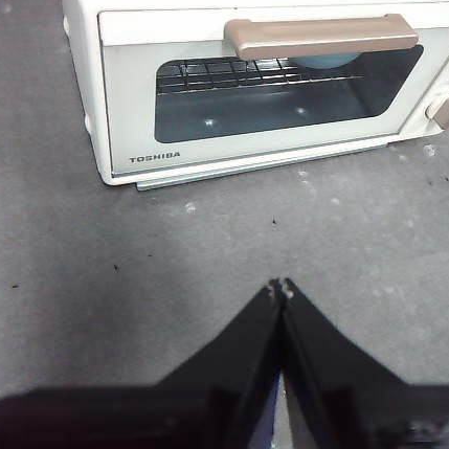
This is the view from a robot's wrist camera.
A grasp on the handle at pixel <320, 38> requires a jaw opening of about 1.0 inches.
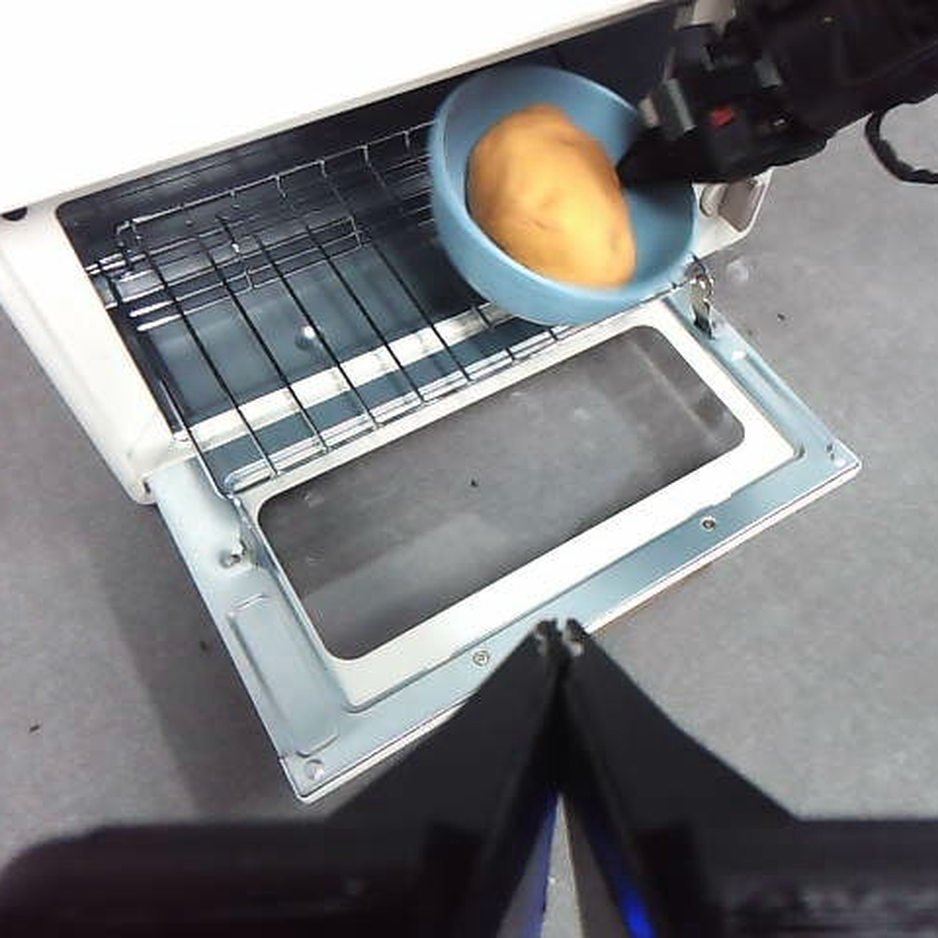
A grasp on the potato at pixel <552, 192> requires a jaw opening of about 3.6 inches.
